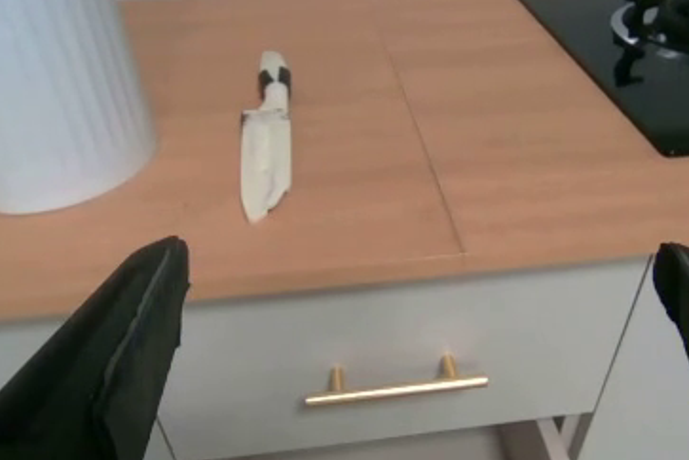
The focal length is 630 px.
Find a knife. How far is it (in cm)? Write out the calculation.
Position in the image: (266, 147)
Edge pixels: (242, 137), (291, 137)
Apparent size = 291 - 242 = 49 px
Physical size ≈ 3.5 cm
Depth = focal length × physical size / apparent size = 630 × 3.5 / 49 = 45.0 cm
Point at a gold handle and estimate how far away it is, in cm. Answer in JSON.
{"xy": [393, 386], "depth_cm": 43.0}
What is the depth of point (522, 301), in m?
0.404
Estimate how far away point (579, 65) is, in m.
0.539
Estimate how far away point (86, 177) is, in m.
0.398
